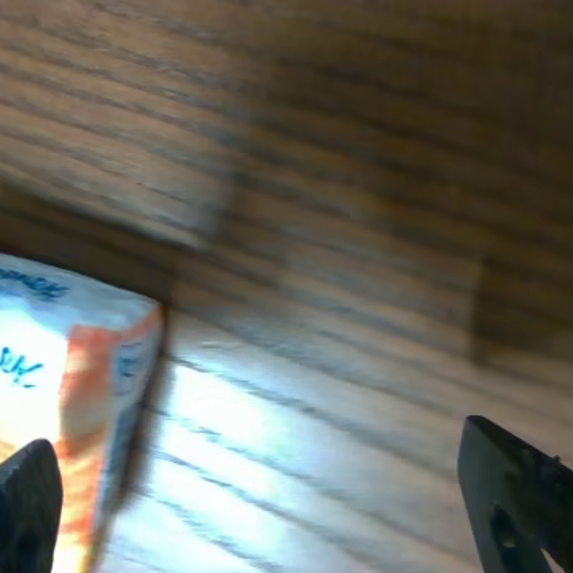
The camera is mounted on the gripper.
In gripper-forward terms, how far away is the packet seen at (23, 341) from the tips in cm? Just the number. 1.0
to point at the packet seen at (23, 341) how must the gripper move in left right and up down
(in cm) left: 4.0; up: 2.2
